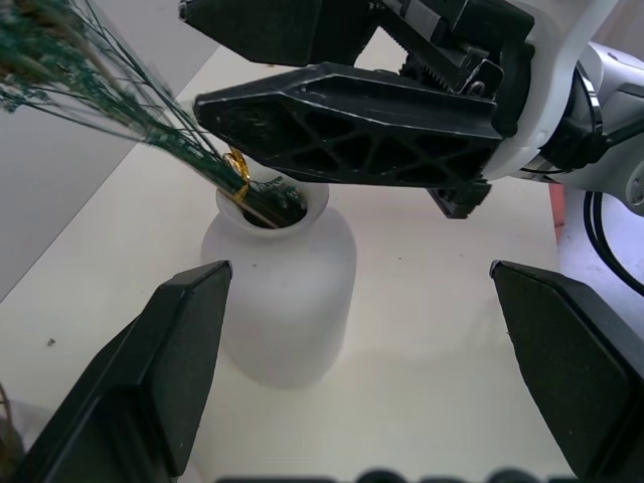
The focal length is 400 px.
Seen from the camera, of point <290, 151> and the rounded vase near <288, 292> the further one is the rounded vase near <288, 292>.
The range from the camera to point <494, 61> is 4.3 in.
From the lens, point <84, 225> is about 12.8 in away.
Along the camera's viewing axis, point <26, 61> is 3.4 in out.
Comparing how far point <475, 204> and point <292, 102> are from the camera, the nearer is point <292, 102>.
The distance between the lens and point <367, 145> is 3.5 in.
